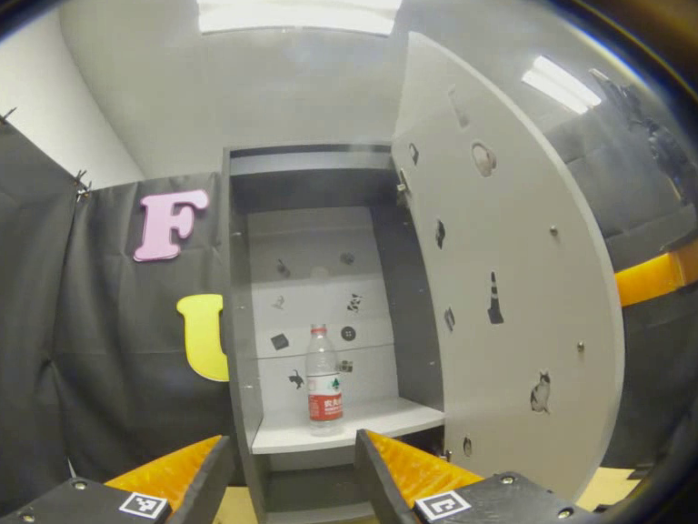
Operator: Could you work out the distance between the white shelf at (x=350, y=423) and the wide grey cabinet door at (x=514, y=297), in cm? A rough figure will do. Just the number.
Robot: 43
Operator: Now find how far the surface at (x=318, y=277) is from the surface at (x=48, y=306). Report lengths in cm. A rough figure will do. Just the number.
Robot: 93
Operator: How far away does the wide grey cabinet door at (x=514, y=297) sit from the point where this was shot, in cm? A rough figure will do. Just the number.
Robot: 32
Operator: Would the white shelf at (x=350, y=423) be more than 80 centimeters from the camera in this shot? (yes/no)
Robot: No.
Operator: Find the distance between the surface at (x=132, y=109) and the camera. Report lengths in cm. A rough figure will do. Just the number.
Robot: 153
